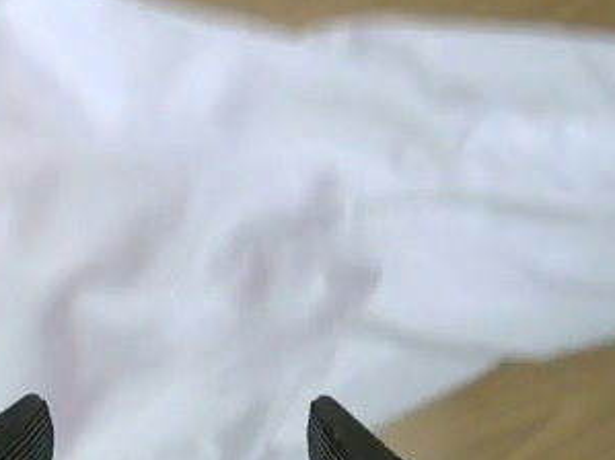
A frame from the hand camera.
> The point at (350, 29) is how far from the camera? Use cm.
Depth: 34.2 cm.
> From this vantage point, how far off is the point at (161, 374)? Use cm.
Its depth is about 27.8 cm.
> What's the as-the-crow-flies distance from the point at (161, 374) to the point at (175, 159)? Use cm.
About 7.6 cm, straight-line.
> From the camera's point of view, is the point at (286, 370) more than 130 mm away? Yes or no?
yes
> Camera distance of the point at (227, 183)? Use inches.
11.3 in, roughly.
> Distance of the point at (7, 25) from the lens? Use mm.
274 mm.
